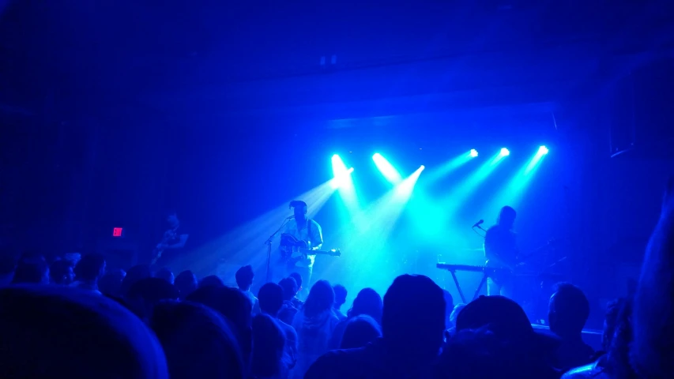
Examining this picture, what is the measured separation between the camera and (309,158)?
15.6 meters

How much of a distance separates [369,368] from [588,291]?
9.45 meters

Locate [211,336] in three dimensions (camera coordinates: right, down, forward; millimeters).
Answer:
(-330, 387, 1094)

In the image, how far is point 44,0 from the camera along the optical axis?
7633 mm

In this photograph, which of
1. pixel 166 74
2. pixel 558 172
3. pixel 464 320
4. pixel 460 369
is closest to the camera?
pixel 460 369

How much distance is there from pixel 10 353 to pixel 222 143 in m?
15.2

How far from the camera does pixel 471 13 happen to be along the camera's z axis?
24.4 ft

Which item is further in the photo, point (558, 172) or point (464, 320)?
point (558, 172)

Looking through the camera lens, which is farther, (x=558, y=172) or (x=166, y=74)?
(x=558, y=172)

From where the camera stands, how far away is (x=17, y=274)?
433cm

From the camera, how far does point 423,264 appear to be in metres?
14.0

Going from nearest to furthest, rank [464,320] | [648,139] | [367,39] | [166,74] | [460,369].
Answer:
[460,369] < [464,320] < [648,139] < [367,39] < [166,74]

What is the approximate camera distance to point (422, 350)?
7.39ft

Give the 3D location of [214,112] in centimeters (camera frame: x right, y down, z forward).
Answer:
(-384, -242, 1306)

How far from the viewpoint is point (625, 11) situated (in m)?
7.05

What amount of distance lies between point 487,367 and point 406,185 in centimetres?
1409

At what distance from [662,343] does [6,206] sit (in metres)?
12.4

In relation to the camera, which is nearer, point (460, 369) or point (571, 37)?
point (460, 369)

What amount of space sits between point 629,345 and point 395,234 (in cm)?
1511

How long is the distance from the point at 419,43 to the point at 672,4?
4133mm

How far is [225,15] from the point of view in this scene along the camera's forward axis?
789 cm

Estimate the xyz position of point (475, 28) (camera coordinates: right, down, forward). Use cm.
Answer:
(263, -306, 793)

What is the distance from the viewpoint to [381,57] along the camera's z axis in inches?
361
